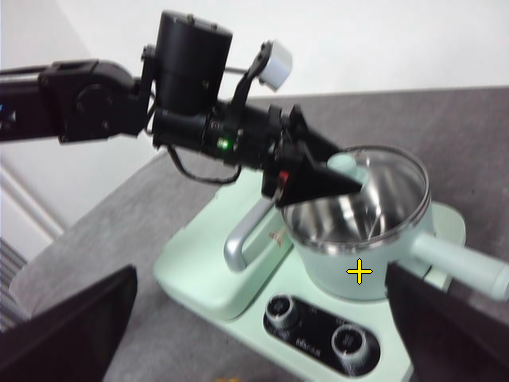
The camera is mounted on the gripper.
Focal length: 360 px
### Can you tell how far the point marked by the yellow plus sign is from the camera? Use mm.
352 mm.

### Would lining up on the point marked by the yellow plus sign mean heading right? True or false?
True.

